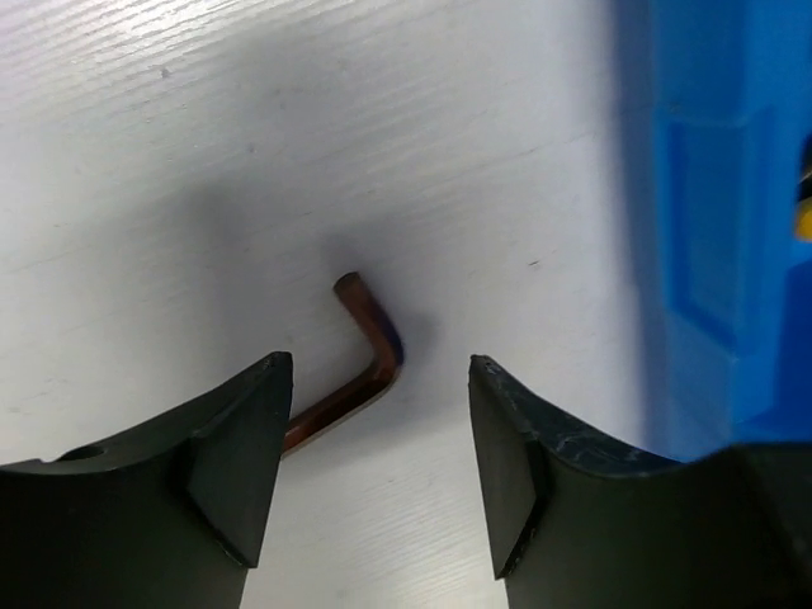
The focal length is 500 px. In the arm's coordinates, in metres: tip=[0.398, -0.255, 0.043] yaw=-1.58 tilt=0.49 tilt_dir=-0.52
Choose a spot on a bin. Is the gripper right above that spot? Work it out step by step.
Bin: at (725, 190)
Going straight down, the gripper lands at: (364, 330)
Gap right in the image ~ 0.087 m
Gap up in the image ~ 0.053 m
Image right, in the arm's axes = (cos(yaw), sin(yaw)) = (cos(-1.58), sin(-1.58)) = (-0.009, -1.000)
Image up, in the arm's axes = (-sin(yaw), cos(yaw)) = (1.000, -0.009)
Move = gap right * image right + gap up * image up = 0.087 * (-0.009, -1.000) + 0.053 * (1.000, -0.009) = (0.052, -0.087) m
Goal = tip + move = (0.398, -0.255) + (0.052, -0.087) = (0.450, -0.342) m
Distance to move = sqrt(0.052**2 + (-0.087)**2) = 0.101 m
Lined up (within 0.02 m)? 0.101 >= 0.02, so no
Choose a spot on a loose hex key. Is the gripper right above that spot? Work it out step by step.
Loose hex key: at (383, 362)
Going straight down, the gripper lands at: (364, 330)
Gap right in the image ~ 0.007 m
Gap up in the image ~ -0.014 m
Image right, in the arm's axes = (cos(yaw), sin(yaw)) = (cos(-1.58), sin(-1.58)) = (-0.009, -1.000)
Image up, in the arm's axes = (-sin(yaw), cos(yaw)) = (1.000, -0.009)
Move = gap right * image right + gap up * image up = 0.007 * (-0.009, -1.000) + (-0.014) * (1.000, -0.009) = (-0.014, -0.007) m
Goal = tip + move = (0.398, -0.255) + (-0.014, -0.007) = (0.384, -0.262) m
Distance to move = sqrt((-0.014)**2 + (-0.007)**2) = 0.016 m
Lined up (within 0.02 m)? 0.016 < 0.02, so yes
